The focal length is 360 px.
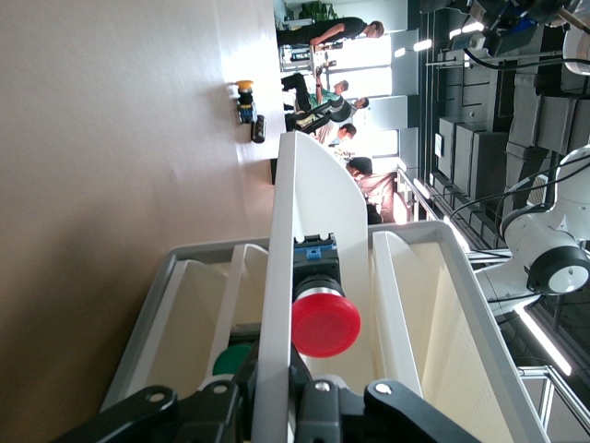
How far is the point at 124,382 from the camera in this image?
0.270 m

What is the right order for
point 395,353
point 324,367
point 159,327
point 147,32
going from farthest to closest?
1. point 147,32
2. point 159,327
3. point 324,367
4. point 395,353

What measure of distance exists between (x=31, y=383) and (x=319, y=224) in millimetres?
210

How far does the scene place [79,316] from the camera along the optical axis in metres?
0.244

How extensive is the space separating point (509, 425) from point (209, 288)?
27.5 centimetres

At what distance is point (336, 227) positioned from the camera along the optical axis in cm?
29.7

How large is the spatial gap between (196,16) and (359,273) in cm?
43.7

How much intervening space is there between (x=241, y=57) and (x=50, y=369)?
2.285ft

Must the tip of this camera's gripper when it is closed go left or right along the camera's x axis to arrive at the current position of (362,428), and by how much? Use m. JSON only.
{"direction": "right", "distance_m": 0.030}

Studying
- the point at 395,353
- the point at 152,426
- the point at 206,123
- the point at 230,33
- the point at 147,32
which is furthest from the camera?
the point at 230,33

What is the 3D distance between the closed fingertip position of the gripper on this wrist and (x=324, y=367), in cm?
13.9

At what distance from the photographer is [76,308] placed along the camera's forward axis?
0.242 meters

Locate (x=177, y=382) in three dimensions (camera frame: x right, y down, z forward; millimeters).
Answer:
(-104, 136, 307)

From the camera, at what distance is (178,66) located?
1.416ft

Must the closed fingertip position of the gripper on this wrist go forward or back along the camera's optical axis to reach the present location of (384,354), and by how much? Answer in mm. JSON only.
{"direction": "forward", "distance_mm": 93}

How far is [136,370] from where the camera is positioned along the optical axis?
0.279m

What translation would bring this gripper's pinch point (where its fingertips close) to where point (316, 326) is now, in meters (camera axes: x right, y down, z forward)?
(0.019, -0.014, 0.007)

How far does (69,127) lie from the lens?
0.246 metres

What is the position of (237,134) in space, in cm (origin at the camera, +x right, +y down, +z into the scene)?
(-11.6, -17.5, 68.4)

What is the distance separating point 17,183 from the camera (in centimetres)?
20.3

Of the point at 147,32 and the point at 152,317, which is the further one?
the point at 147,32

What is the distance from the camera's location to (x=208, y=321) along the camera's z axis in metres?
0.368

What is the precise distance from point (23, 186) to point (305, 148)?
17.9cm

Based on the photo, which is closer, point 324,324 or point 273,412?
point 273,412

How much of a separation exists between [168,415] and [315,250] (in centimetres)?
11.8

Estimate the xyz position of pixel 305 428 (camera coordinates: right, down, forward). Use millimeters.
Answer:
(2, 52, 90)

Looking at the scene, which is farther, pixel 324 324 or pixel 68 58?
pixel 68 58
